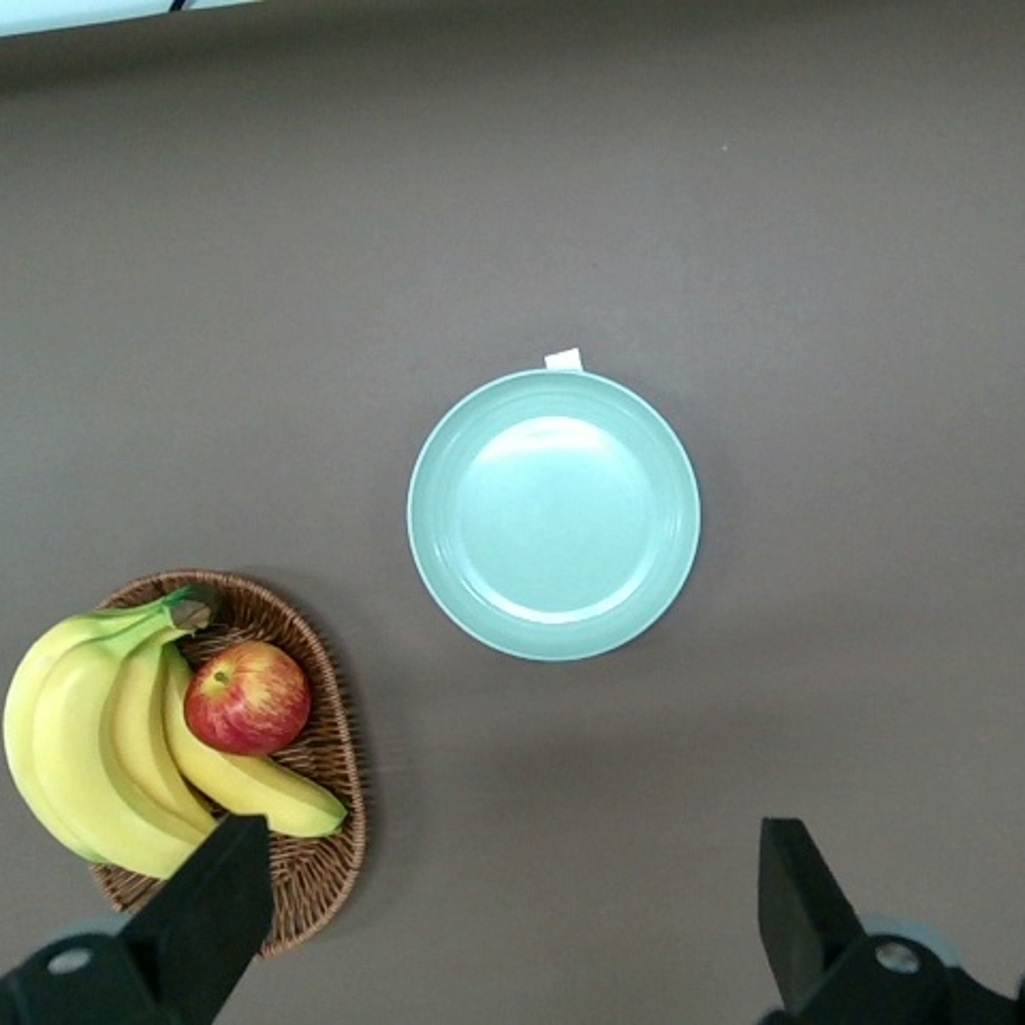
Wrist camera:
Suppose the picture is shown in a mirror. Does the apple then appear on the right?
(A) yes
(B) no
Answer:
A
If a lidar swept both from the same distance, which of the apple or the pale mint-green plate at <552, 500> would it hit with fewer beams?
(A) the pale mint-green plate
(B) the apple
Answer:
B
For someone behind the camera facing the same way, is the apple on their right-hand side?
(A) no
(B) yes
Answer:
A
Would it be a mistake to say the apple is bigger than the pale mint-green plate at <552, 500>?
(A) yes
(B) no
Answer:
A
